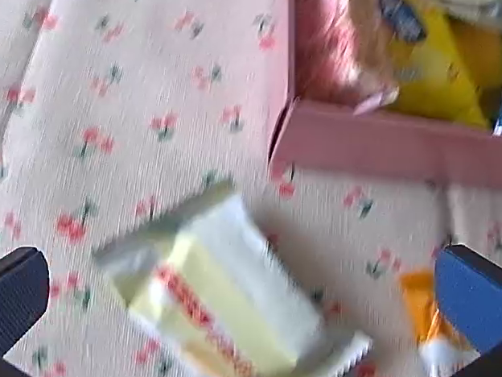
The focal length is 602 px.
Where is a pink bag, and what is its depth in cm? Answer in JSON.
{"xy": [339, 32], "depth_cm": 23.6}
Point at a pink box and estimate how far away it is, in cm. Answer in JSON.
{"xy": [488, 158], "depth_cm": 23.0}
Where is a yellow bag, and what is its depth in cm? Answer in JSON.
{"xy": [432, 64], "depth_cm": 25.7}
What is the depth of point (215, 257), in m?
0.210
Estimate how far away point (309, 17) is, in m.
0.250
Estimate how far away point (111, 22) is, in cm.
28.1
